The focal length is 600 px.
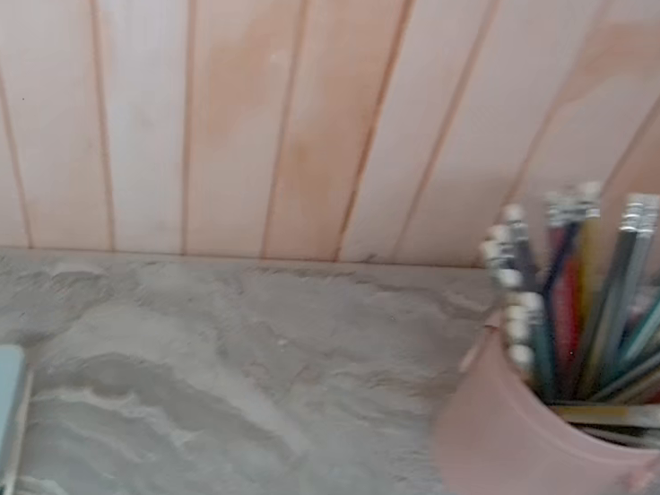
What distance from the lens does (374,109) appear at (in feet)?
1.50

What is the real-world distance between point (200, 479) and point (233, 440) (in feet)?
0.12

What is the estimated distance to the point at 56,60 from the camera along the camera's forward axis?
0.39 m

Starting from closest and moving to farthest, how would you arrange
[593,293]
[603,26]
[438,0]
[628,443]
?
[628,443]
[593,293]
[438,0]
[603,26]

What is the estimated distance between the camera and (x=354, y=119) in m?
0.46

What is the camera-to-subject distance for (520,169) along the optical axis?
0.51m

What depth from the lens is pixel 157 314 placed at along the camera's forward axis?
46.4cm

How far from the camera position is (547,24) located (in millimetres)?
432

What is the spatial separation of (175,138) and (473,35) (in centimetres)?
20.7

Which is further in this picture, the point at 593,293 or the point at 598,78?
the point at 598,78

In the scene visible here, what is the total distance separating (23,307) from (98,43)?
0.667 ft

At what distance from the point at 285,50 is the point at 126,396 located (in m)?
0.25

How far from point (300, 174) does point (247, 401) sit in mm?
170

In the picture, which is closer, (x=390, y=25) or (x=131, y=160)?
(x=390, y=25)

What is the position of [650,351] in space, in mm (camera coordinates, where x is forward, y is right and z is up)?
(364, 152, -50)

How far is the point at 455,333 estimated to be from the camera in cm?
51.6

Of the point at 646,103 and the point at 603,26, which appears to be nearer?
the point at 603,26

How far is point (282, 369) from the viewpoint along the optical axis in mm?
459

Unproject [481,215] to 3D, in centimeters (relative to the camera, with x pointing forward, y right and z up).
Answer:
(54.1, 11.2, 2.3)

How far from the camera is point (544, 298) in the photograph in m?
0.36

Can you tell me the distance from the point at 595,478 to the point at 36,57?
1.330 feet

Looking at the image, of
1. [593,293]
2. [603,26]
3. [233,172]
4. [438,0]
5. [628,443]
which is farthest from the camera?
[233,172]

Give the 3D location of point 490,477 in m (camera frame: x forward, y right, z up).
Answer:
(0.403, 0.089, -0.129)
